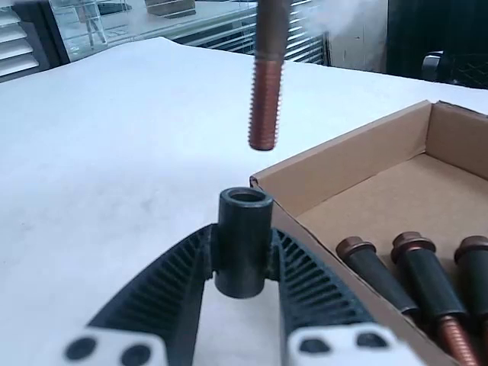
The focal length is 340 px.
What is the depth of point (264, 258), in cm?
12.2
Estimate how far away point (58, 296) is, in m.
0.174
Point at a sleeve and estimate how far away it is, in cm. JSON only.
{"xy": [245, 240], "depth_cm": 11.6}
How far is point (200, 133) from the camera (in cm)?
30.3
